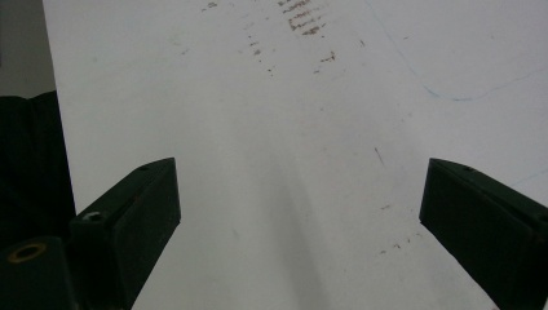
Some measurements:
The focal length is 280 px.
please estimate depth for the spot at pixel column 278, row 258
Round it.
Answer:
It's about 20 centimeters away.
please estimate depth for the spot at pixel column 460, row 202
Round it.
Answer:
It's about 8 centimeters away.
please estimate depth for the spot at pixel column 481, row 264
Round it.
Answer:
It's about 7 centimeters away.
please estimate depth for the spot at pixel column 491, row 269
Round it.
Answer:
It's about 7 centimeters away.
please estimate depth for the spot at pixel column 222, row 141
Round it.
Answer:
It's about 23 centimeters away.
